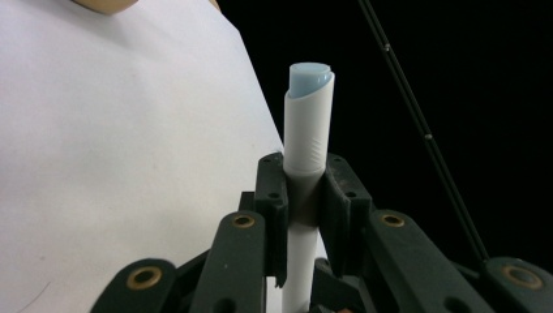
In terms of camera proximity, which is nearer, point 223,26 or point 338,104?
point 223,26

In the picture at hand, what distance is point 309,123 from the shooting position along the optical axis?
0.085 meters

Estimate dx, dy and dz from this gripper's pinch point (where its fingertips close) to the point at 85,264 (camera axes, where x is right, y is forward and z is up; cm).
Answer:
(-10.1, 2.0, -4.4)

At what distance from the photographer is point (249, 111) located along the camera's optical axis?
0.457m

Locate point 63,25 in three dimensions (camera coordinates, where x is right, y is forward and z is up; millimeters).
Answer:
(-136, 179, 84)

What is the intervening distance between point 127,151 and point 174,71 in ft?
0.426

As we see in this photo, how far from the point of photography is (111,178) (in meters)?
0.167

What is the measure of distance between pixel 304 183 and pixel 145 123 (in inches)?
6.55

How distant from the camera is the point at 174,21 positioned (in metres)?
0.333

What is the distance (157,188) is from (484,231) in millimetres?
1162

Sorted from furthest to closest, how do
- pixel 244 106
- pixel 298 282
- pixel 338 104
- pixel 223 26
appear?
pixel 338 104 > pixel 223 26 > pixel 244 106 > pixel 298 282

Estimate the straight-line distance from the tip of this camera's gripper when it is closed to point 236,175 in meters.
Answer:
0.216

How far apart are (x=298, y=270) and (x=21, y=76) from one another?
6.48 inches

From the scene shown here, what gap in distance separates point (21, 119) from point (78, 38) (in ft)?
0.268

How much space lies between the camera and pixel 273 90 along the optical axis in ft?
3.800

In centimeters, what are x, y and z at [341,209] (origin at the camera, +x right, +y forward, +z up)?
(1.8, 7.8, -1.4)

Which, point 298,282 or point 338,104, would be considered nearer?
point 298,282

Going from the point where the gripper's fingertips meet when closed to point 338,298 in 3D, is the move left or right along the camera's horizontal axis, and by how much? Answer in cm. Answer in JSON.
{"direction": "right", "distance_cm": 2.2}

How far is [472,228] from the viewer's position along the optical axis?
1000mm

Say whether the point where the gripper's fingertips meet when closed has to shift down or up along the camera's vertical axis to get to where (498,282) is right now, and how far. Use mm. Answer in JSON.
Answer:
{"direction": "down", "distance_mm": 18}

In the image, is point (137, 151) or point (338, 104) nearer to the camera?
point (137, 151)

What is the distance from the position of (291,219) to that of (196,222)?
0.471 ft

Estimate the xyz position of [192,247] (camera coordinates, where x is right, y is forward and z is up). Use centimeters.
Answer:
(-6.1, 20.7, -6.6)

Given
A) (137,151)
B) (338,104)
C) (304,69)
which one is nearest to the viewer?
(304,69)

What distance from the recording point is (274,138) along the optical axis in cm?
52.2

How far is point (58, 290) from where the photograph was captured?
0.393 feet

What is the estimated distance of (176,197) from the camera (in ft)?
0.699
